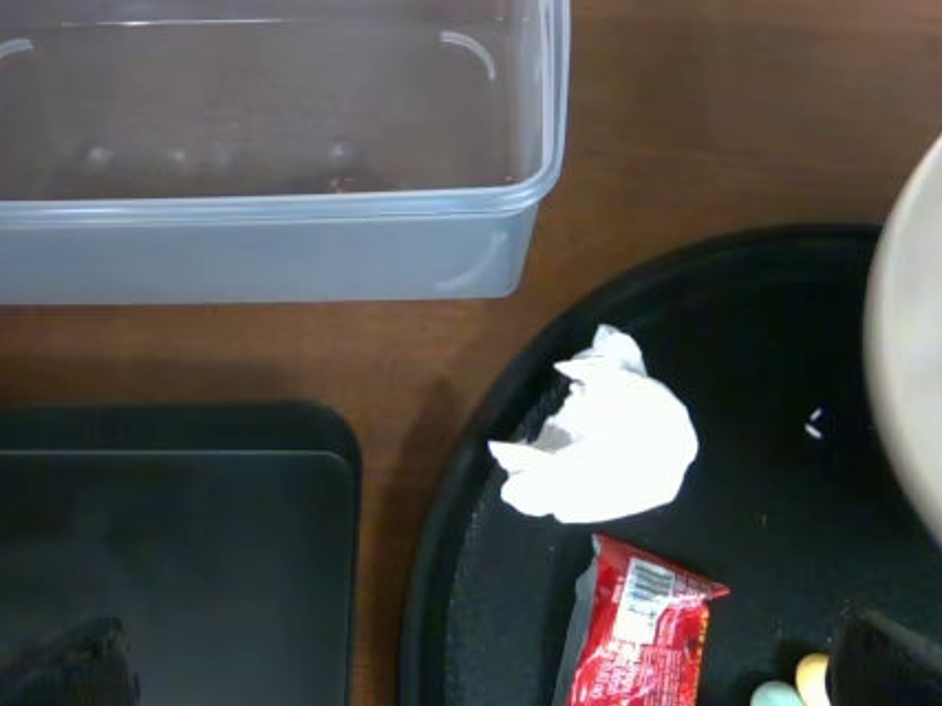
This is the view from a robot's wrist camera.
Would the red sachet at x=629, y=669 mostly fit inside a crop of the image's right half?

yes

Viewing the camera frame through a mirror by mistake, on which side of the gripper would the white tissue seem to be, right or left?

left

